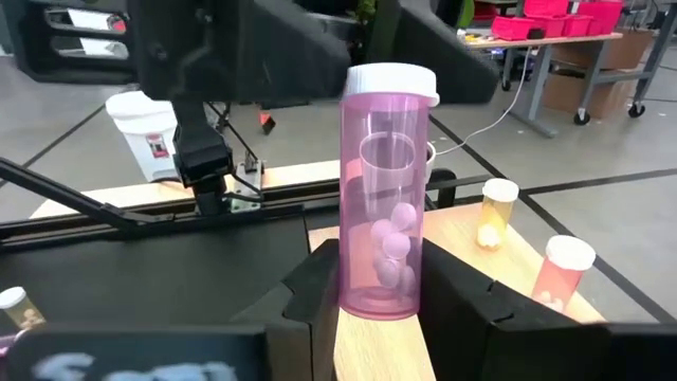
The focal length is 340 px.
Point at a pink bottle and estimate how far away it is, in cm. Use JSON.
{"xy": [391, 95], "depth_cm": 8.4}
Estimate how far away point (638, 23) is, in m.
2.794
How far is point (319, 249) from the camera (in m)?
0.095
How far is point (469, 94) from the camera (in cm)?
11.1
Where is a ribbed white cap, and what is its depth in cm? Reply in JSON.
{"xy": [405, 78], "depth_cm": 8.4}
